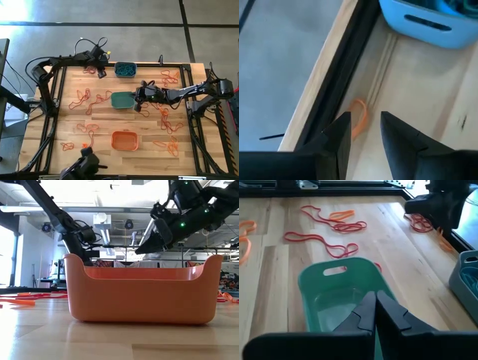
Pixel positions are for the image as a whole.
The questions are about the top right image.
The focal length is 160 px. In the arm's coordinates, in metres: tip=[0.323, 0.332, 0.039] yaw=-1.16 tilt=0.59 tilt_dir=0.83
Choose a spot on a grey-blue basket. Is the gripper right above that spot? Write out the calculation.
Grey-blue basket: pixel (441, 25)
Where the gripper would land: (376, 119)
Error right in the image ≈ 0.053 m
Error up in the image ≈ 0.064 m
Image right, in the arm's axes = (cos(yaw), sin(yaw)) = (cos(-1.16), sin(-1.16)) = (0.399, -0.917)
Image up, in the arm's axes = (-sin(yaw), cos(yaw)) = (0.917, 0.399)
Move = error right × image right + error up × image up = 0.053 × (0.399, -0.917) + 0.064 × (0.917, 0.399) = (0.080, -0.023) m
Target = tip + move = (0.323, 0.332) + (0.080, -0.023) = (0.403, 0.309) m
Distance to move = √(0.080² + (-0.023)²) = 0.083 m
Lined up (within 0.02 m)? 0.083 ≥ 0.02, so no
